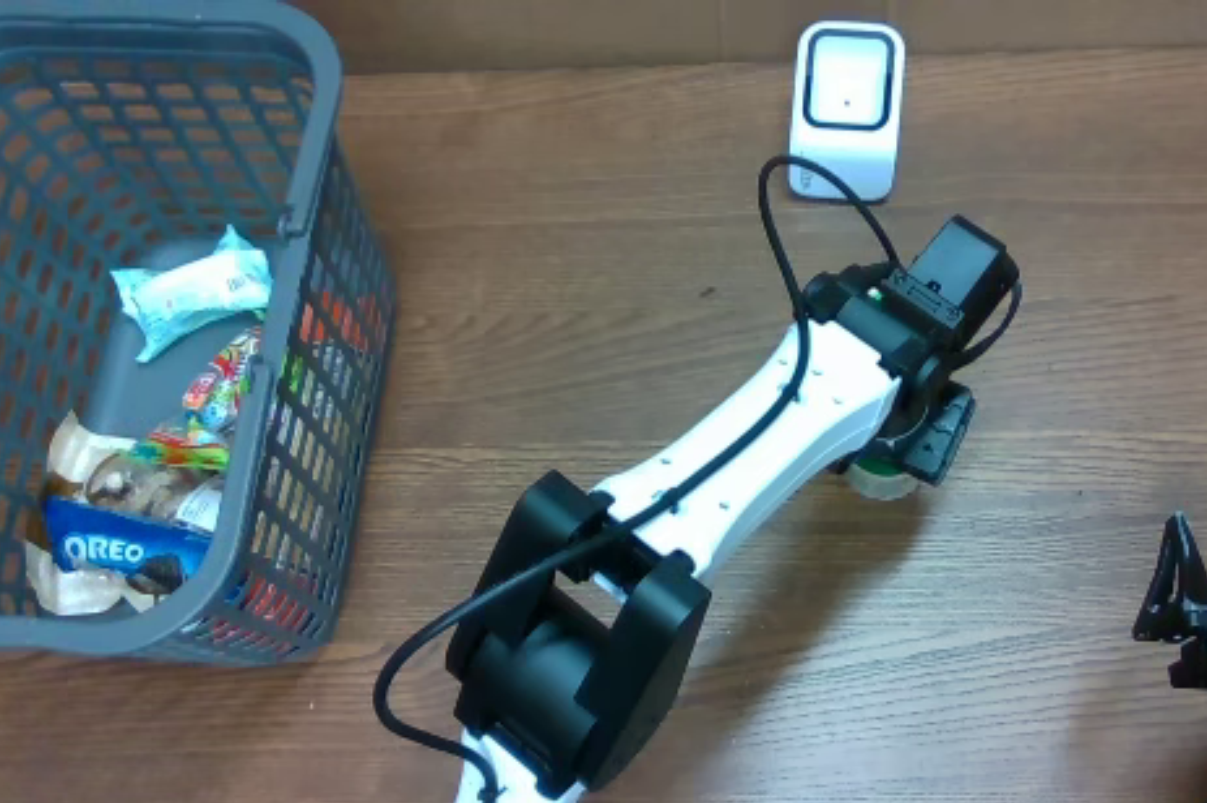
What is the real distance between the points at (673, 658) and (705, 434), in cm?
10.7
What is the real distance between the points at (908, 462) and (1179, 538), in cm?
17.5
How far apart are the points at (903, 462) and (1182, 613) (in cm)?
20.1
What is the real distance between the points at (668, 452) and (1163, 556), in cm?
36.9
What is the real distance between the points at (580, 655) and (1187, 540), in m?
0.399
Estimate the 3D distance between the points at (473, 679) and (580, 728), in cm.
5.7
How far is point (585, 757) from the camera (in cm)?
51.2
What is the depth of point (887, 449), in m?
0.795
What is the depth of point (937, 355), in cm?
62.7
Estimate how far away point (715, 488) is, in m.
0.526
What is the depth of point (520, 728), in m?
0.529
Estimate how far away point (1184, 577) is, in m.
0.700
